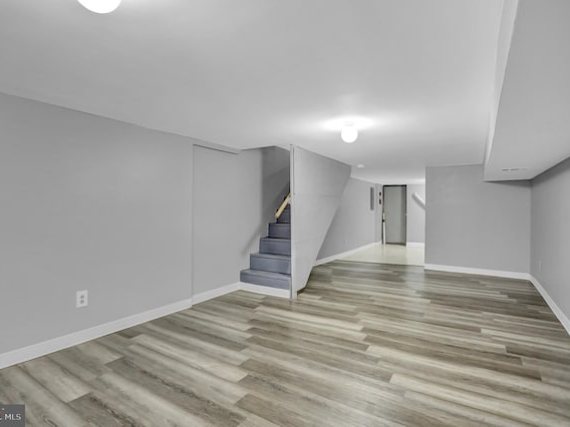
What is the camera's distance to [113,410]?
1955 millimetres

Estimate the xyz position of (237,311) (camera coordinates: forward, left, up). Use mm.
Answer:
(3929, 589, -1204)

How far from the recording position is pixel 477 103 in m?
2.72

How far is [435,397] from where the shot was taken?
2.14 metres

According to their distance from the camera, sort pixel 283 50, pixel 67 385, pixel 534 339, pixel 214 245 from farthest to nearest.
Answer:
pixel 214 245
pixel 534 339
pixel 67 385
pixel 283 50

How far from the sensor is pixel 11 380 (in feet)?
7.42

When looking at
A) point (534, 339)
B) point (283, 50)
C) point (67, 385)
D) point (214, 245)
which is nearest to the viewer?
point (283, 50)

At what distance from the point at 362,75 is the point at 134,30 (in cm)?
141

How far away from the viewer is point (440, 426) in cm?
185

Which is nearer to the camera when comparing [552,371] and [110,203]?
[552,371]

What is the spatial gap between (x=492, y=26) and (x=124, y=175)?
322 cm

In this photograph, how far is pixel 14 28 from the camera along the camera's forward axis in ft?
5.25

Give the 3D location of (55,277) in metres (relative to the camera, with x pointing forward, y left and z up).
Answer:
(2.74, 2.00, -0.56)

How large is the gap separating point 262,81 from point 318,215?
3.15 meters

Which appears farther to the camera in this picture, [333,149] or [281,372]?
[333,149]

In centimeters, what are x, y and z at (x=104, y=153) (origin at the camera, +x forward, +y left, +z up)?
(312, 178, 59)

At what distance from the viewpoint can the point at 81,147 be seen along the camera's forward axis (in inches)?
116

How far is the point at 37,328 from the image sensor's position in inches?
104

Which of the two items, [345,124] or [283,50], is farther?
[345,124]

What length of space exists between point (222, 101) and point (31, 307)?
7.63 ft

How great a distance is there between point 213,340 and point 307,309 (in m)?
1.39

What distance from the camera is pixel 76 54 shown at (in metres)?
1.88

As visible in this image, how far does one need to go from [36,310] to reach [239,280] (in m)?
2.75
